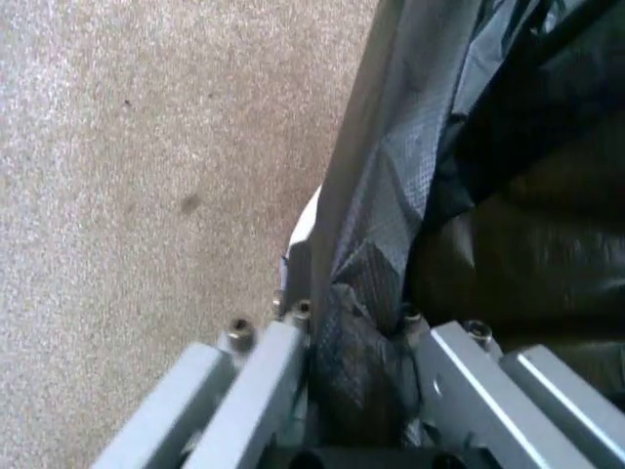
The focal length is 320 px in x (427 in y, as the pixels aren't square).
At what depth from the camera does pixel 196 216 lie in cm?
30.4

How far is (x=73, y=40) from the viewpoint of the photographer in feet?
0.935

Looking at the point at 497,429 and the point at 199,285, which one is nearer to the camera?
the point at 497,429

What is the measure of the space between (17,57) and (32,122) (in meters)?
0.044

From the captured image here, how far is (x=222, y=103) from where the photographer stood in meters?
0.320

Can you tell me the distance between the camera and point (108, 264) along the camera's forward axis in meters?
0.278

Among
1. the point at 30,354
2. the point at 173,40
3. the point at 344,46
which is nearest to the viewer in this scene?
the point at 30,354

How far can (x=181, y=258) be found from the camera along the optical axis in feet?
0.973

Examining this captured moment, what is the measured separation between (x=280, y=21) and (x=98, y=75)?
7.26 inches

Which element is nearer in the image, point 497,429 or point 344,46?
point 497,429

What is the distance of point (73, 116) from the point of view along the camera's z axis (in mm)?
280

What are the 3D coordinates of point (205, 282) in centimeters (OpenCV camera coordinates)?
(-10.0, 3.3, 30.1)

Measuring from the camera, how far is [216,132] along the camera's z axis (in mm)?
316

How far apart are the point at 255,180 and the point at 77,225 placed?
15.9 cm

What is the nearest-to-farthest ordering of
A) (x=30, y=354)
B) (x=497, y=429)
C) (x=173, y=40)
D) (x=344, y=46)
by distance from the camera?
(x=497, y=429), (x=30, y=354), (x=173, y=40), (x=344, y=46)

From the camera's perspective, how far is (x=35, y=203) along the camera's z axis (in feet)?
0.871

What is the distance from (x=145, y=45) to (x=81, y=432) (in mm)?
265

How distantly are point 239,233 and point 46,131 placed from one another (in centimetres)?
17.8

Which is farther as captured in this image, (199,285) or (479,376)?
(199,285)

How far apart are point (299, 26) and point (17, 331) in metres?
0.338

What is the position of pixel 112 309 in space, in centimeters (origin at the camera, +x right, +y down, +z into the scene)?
(-17.3, 4.7, 27.5)

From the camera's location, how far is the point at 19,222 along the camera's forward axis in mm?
261

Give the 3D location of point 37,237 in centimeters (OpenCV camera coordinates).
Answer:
(-23.0, 0.0, 26.4)
